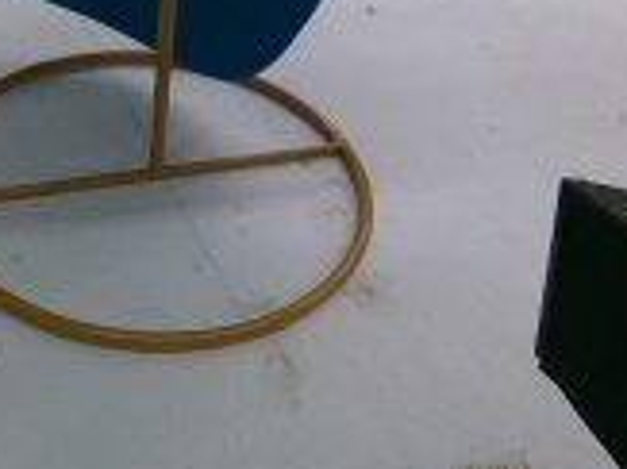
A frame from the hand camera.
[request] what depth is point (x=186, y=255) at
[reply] Roughly 28.0 centimetres
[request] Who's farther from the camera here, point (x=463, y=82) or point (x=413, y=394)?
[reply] Point (x=463, y=82)
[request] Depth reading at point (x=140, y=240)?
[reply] Roughly 28.1 centimetres
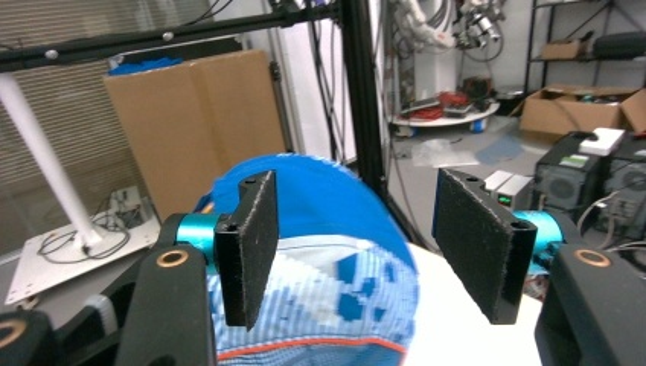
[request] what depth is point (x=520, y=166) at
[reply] Roughly 204.7 centimetres
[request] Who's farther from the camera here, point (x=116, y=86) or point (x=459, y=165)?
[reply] Point (x=459, y=165)
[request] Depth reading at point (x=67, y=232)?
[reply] Roughly 185.9 centimetres
